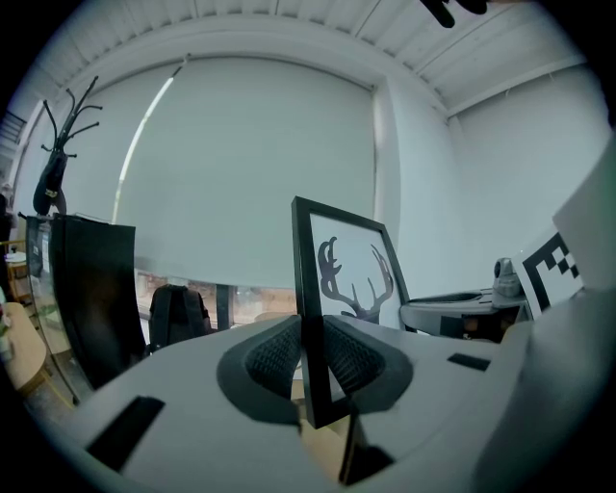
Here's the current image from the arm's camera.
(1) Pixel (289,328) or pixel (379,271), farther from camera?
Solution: pixel (379,271)
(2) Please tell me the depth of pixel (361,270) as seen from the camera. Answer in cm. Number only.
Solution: 14.7
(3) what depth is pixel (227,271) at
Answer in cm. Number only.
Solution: 68.6
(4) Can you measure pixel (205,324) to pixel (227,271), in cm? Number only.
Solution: 32.2
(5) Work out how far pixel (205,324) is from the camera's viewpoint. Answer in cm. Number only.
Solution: 61.9
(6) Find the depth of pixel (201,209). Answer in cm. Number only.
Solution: 63.6
